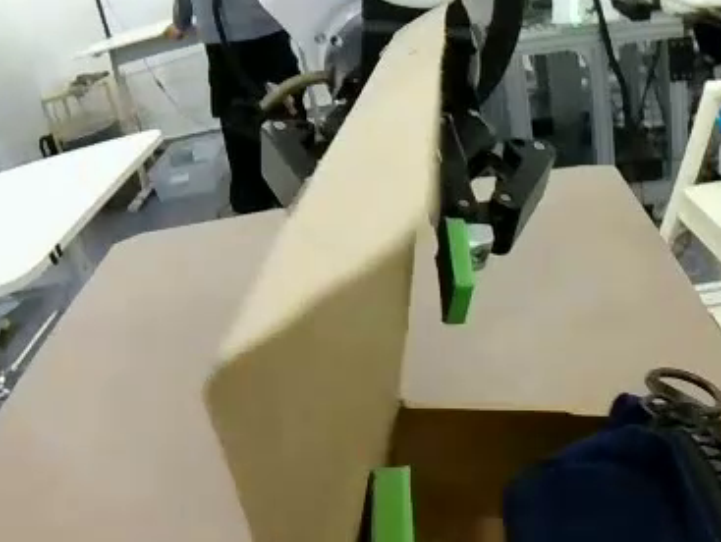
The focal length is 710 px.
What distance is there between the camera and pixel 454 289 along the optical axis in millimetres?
266

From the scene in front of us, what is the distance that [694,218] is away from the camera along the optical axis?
107.9cm

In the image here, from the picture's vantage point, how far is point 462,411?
1.104ft

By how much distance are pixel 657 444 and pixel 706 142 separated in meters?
1.015

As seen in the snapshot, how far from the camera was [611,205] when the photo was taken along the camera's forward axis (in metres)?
0.689

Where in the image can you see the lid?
[332, 307]

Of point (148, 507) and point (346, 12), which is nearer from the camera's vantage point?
point (346, 12)

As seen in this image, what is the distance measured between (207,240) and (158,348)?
20.5 centimetres

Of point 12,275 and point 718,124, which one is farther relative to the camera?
point 718,124

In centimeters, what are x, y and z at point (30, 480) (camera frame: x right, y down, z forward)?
(-24.9, 15.4, 47.9)

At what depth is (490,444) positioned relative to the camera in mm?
342

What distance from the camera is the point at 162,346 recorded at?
61.0 cm

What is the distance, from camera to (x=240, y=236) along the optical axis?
78.1 centimetres

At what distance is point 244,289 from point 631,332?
13.95 inches

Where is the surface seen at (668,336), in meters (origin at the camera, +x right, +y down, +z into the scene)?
(0.228, 0.046, 0.491)

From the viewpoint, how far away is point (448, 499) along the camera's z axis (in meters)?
0.372

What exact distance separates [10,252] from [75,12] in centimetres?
345.4
